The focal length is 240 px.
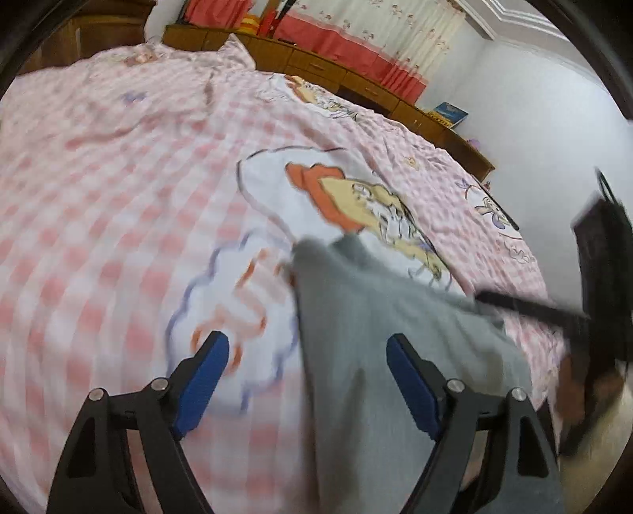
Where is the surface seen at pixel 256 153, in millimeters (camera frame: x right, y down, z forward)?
(-70, -164, 309)

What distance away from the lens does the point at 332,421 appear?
113mm

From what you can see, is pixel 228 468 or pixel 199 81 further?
pixel 199 81

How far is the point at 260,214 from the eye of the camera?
0.210 m

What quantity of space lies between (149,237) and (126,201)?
6.0 centimetres

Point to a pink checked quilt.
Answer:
[99, 206]

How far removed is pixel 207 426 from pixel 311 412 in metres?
0.060

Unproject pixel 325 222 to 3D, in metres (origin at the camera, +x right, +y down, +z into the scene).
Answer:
(0.018, -0.047, 0.235)

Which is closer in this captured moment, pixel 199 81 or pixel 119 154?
pixel 119 154

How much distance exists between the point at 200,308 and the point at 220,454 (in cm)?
8.4

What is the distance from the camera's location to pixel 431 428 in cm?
6.0

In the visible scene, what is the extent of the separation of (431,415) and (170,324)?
5.04 inches

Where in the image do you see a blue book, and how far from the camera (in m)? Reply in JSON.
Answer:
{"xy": [451, 112], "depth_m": 2.048}

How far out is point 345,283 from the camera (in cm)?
16.5

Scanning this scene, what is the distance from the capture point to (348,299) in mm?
158

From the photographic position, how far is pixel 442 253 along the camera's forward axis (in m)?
0.344

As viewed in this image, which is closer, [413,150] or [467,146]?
[413,150]

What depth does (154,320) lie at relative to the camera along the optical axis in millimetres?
111

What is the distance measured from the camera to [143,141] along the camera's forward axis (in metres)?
0.234
